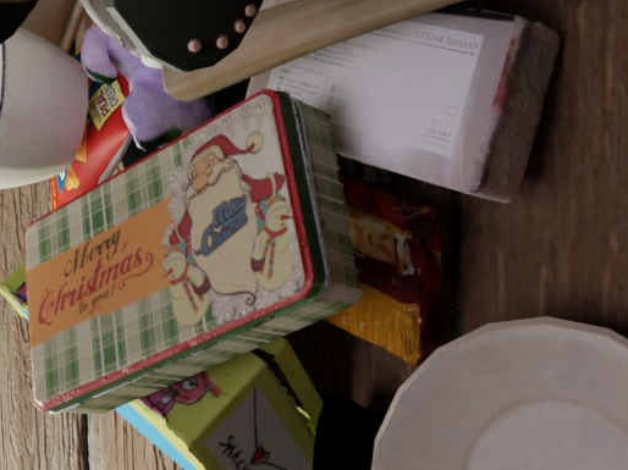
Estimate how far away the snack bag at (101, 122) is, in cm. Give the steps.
Opposite edges: (96, 26), (56, 208)
Physical size ≈ 13.4 cm
Apparent size = √((96 - 56)² + (208 - 26)²) = 186 px
Focal length ≈ 1120 px
Depth = focal length · physical size / apparent size = 1120 · 13.4 / 186 = 80.7 cm
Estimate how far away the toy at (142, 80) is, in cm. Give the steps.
Opposite edges: (83, 35), (207, 120)
Physical size ≈ 9.6 cm
Apparent size = √((207 - 83)² + (120 - 35)²) = 150 px
Depth = focal length · physical size / apparent size = 1120 · 9.6 / 150 = 71.7 cm
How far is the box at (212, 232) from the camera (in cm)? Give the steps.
Opposite edges: (29, 324), (343, 189)
Physical size ≈ 18.2 cm
Apparent size = √((343 - 29)² + (324 - 189)²) = 342 px
Depth = focal length · physical size / apparent size = 1120 · 18.2 / 342 = 59.6 cm
